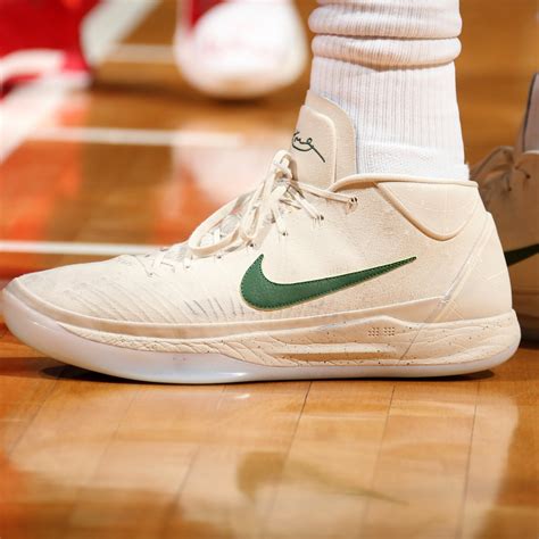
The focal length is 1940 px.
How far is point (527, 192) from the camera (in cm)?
127.2
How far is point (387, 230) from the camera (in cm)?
118.5
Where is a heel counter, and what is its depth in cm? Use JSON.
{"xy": [481, 281], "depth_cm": 119.9}
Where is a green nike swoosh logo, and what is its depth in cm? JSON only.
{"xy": [303, 289], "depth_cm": 119.0}
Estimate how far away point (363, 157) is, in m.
1.187
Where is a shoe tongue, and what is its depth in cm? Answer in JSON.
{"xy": [323, 143], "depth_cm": 119.3}
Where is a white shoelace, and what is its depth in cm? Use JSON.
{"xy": [250, 216], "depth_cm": 120.2}
